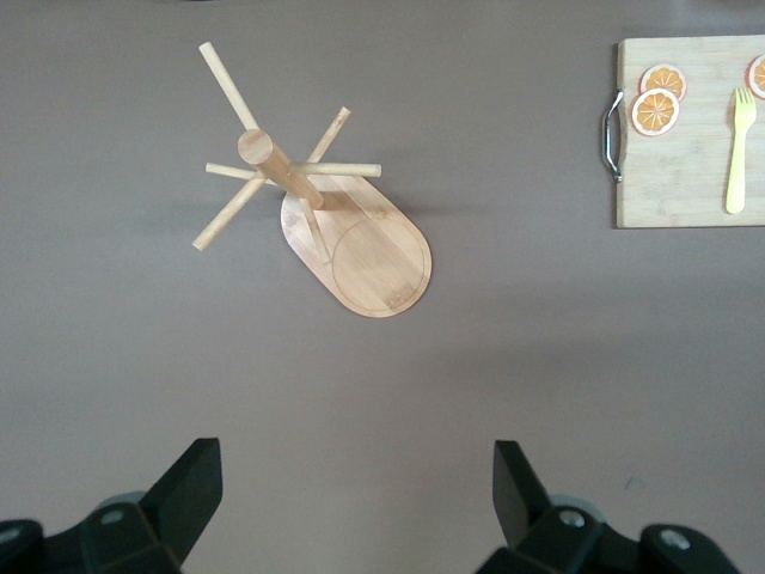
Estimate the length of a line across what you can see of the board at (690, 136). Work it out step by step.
Real span ≈ 23.8 cm
Endpoints: (690, 37), (690, 226)
Span in pixels = 226 - 37 = 189 px
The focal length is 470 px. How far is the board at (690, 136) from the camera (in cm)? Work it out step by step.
Distance from the camera = focal length · real span / span in pixels = 470 · 23.8 / 189 = 59.2 cm
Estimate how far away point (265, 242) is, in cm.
60.9
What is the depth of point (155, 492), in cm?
11.8
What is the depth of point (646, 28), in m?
0.595
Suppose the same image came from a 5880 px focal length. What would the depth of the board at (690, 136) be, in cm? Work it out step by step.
Distance from the camera = focal length · real span / span in pixels = 5880 · 23.8 / 189 = 740.4 cm
